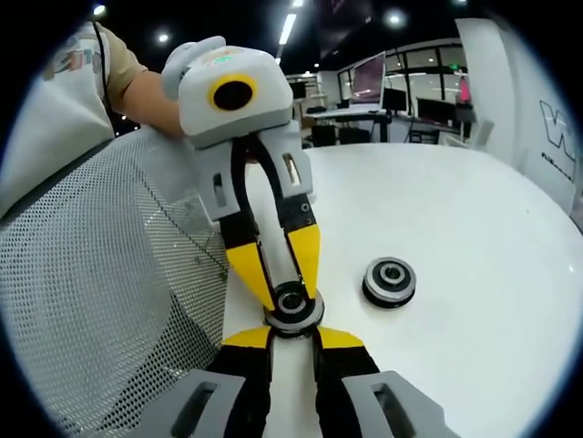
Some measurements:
the camera and the point at (248,280) less than 61 millimeters apart? True or false?

False.

the camera and the point at (432,245) less than 360 millimeters apart? True or false?

True.

the camera and the point at (417,156) less than 170 millimeters apart? True or false?

False.

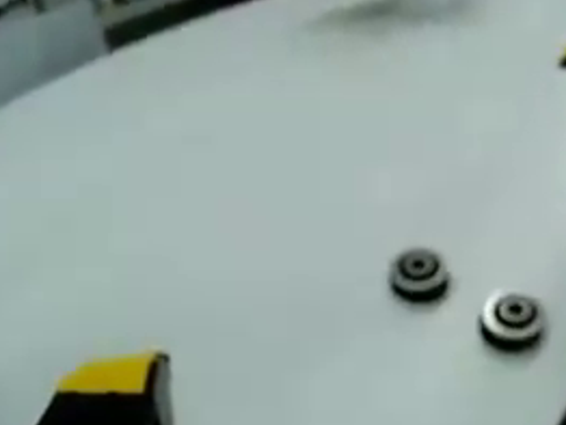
the camera and the point at (335,139) less than 800 millimeters apart? True or false?

True.

the camera and the point at (176,89) less than 400 millimeters apart? True or false?

False.

the camera and the point at (109,14) less than 3700 millimeters apart? True or false?

True.

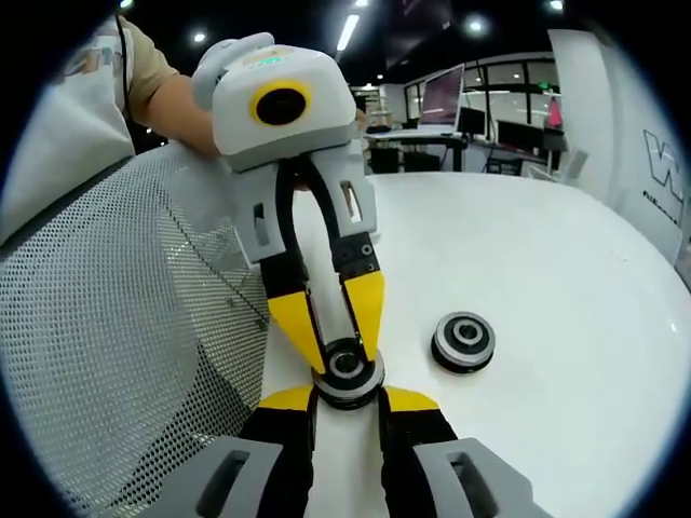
the camera and the point at (516,416) less than 46 millimeters apart? True or false?

False.

the camera and the point at (257,452) less than 30 millimeters apart? True or false?

False.

the camera and the point at (350,410) less than 180 millimeters apart? True or false?

True.

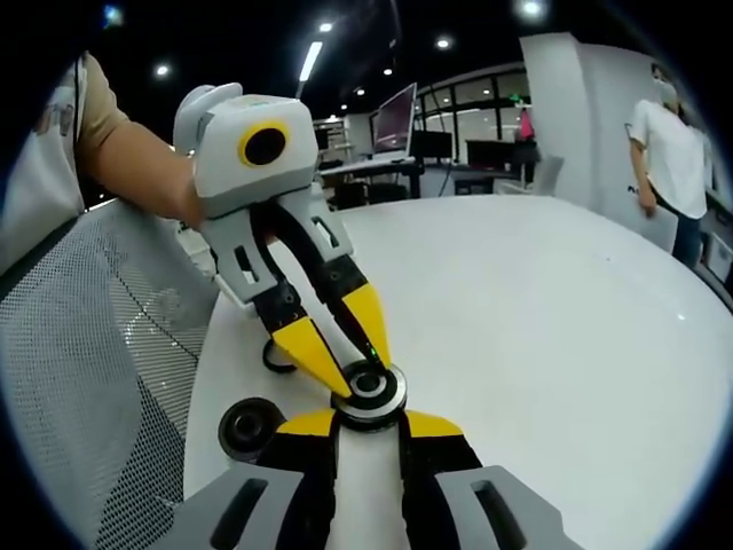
the camera and the point at (337,173) less than 1000 millimeters apart? True or false?

True.

the camera and the point at (543,268) less than 140 millimeters apart? True or false?

False.

the camera and the point at (253,402) less than 200 millimeters apart? True or false?

True.

